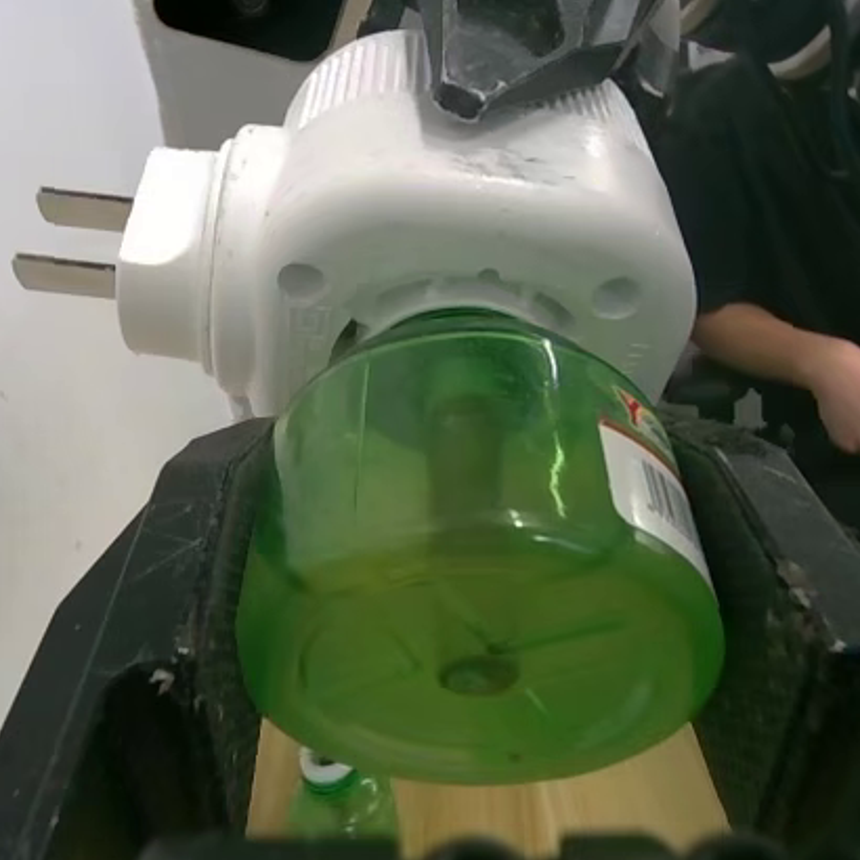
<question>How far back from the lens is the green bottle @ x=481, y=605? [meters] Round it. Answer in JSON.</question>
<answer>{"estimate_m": 0.07}</answer>
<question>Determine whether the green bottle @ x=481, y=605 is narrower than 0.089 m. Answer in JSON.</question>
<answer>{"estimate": true}</answer>
